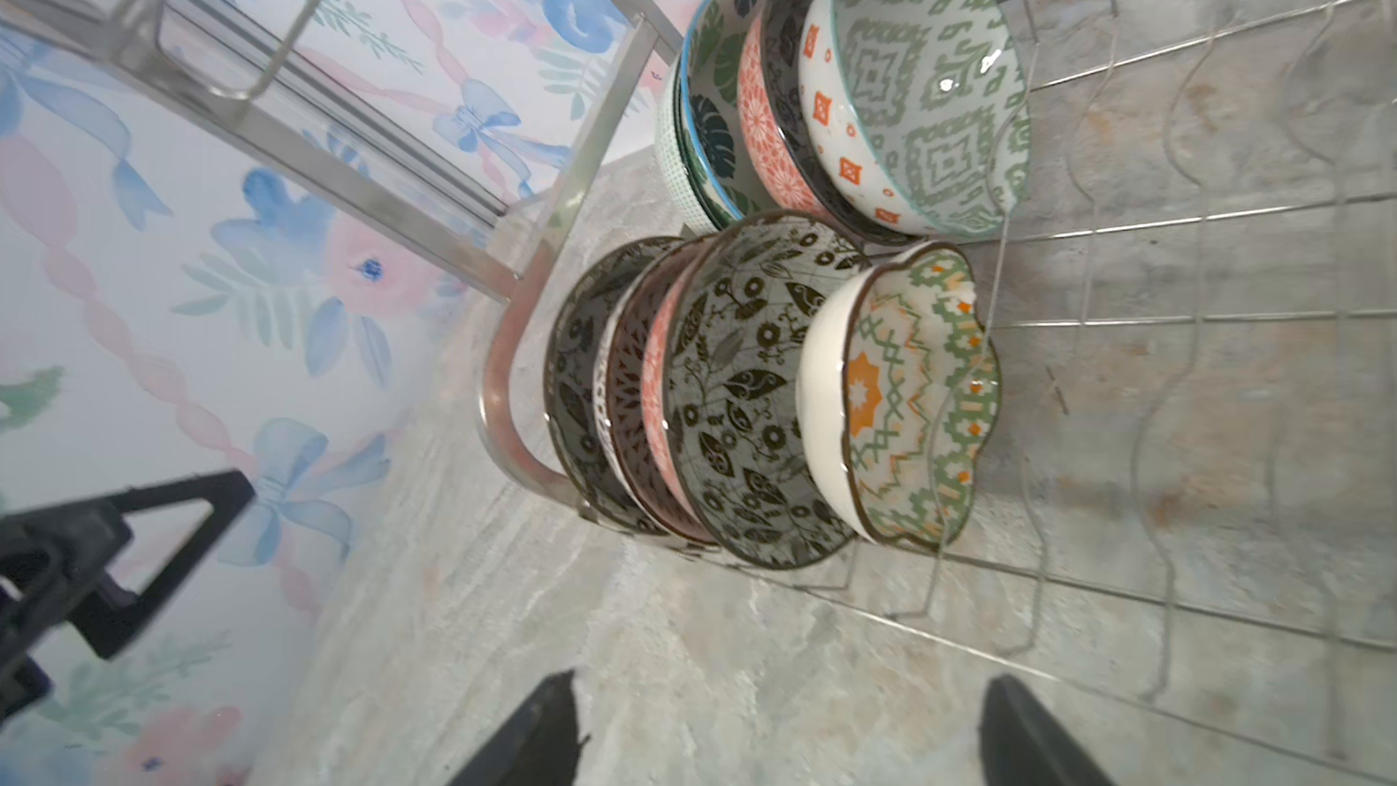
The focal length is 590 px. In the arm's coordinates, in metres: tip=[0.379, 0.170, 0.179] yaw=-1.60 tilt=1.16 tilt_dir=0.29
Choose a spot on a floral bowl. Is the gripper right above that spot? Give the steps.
Floral bowl: pixel (911, 74)
Spot straight below the gripper: (1044, 750)
Error right in the image ≈ 0.022 m (measured in the arm's xy plane; from this camera angle, the point appears left of the landing spot)
Error up in the image ≈ 0.252 m
Image right, in the arm's axes = (cos(yaw), sin(yaw)) = (cos(-1.60), sin(-1.60)) = (-0.029, -1.000)
Image up, in the arm's axes = (-sin(yaw), cos(yaw)) = (1.000, -0.029)
Move = error right · image right + error up · image up = 0.022 · (-0.029, -1.000) + 0.252 · (1.000, -0.029) = (0.251, -0.029) m
New position = tip + move = (0.379, 0.170) + (0.251, -0.029) = (0.630, 0.141) m
Length of the move = √(0.251² + (-0.029)²) = 0.253 m
Lined up (within 0.02 m)? 0.253 ≥ 0.02, so no
